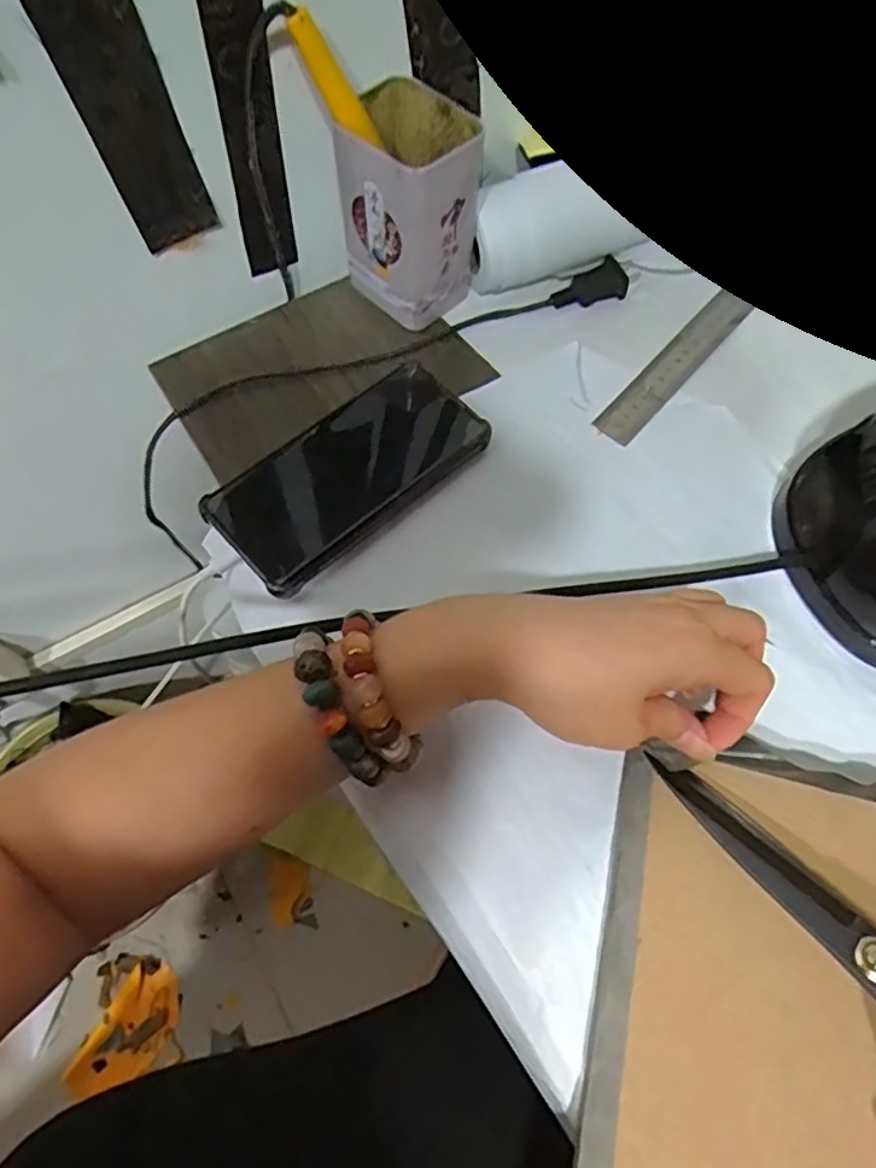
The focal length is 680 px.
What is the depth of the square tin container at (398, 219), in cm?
42.6
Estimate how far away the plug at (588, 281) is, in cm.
47.1
